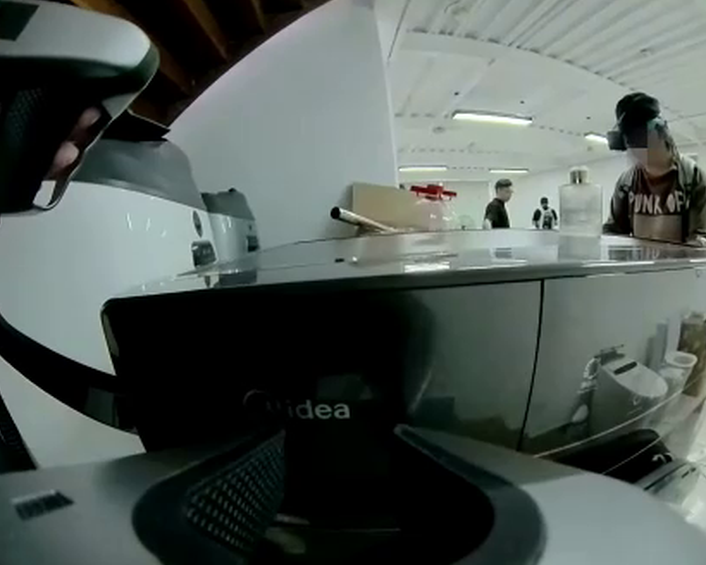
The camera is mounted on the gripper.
<question>Is the camera closer to the surface at 259,205 than to the surface at 514,109? Yes or no?</question>
<answer>Yes.</answer>
<question>Estimate the distance between the camera and the surface at 164,233. Report lengths in millimetres. Tell me briefly.</question>
<answer>It's about 356 millimetres away.</answer>
<question>the depth at the surface at 121,159 in millimetres? Tell me briefly.</question>
<answer>Roughly 280 millimetres.</answer>
<question>Compared with the surface at 353,207, is the surface at 171,143 farther from the camera? Yes or no?</question>
<answer>No.</answer>
<question>Guess how far the surface at 238,224 is from the lens. Report lengths in millimetres. Tell me briefly.</question>
<answer>I'd estimate 1041 millimetres.</answer>
<question>The surface at 238,224 and the surface at 121,159: distance in millimetres? Tell me briefly.</question>
<answer>779 millimetres or so.</answer>
<question>How far is the surface at 353,207 to the surface at 171,143 in millimetres? Tell me briefly.</question>
<answer>I get 1035 millimetres.</answer>
